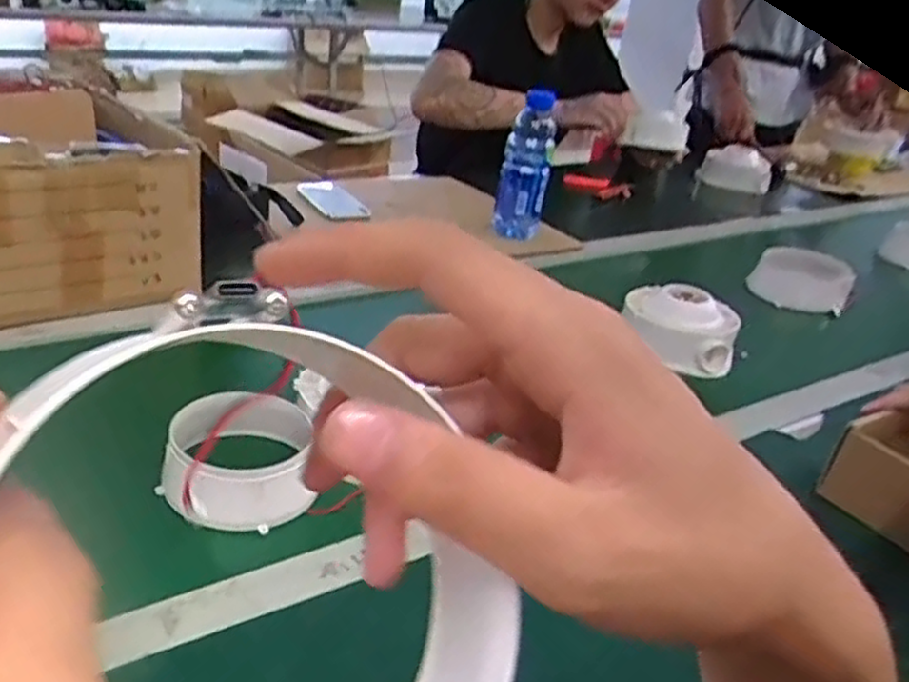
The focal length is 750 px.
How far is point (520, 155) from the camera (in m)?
1.099
